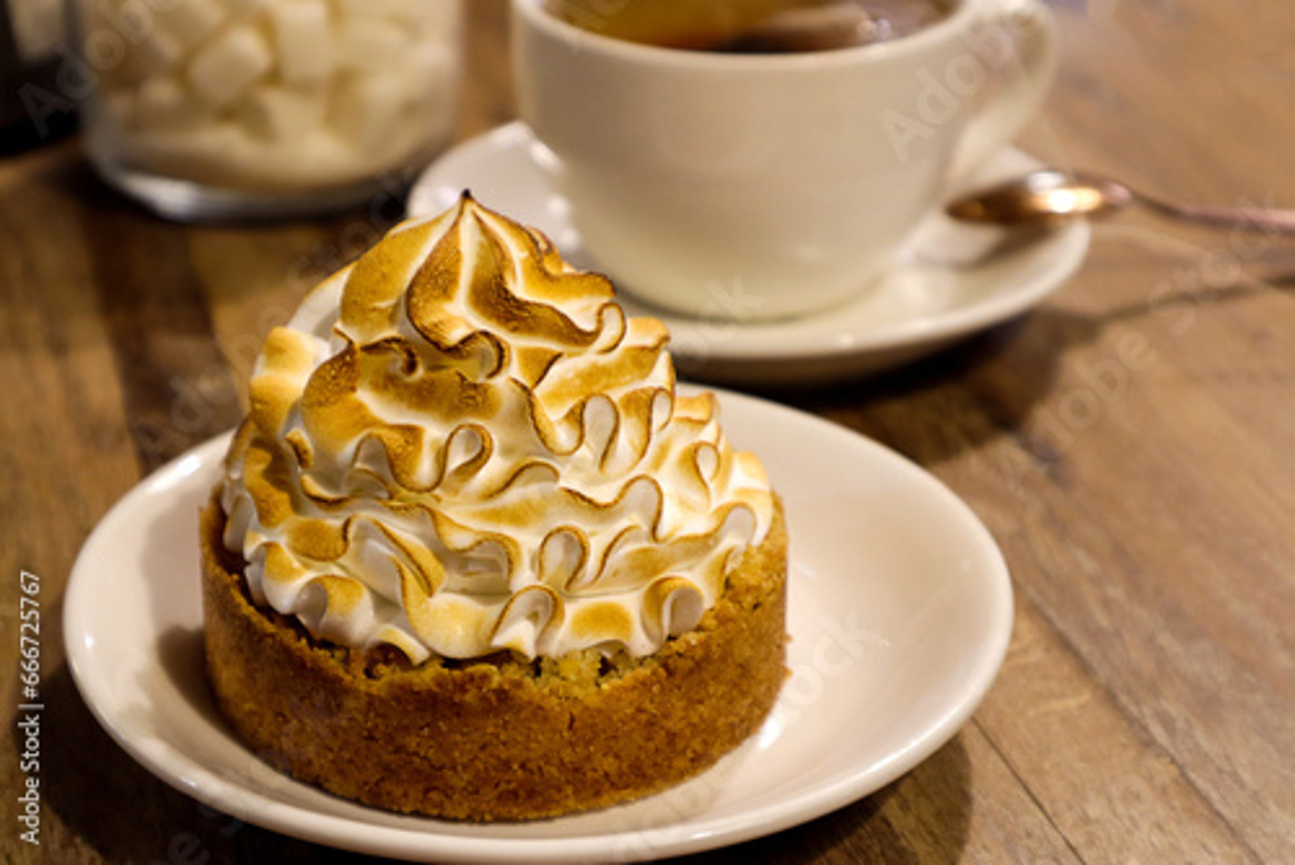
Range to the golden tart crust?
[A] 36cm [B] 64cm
[A] 36cm
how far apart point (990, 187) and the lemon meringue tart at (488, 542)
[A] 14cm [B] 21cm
[B] 21cm
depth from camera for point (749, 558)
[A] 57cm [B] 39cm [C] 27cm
[B] 39cm
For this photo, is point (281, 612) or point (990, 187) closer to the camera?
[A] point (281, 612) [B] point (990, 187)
[A] point (281, 612)
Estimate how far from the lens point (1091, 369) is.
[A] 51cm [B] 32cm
[A] 51cm
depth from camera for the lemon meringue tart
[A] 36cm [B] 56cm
[A] 36cm
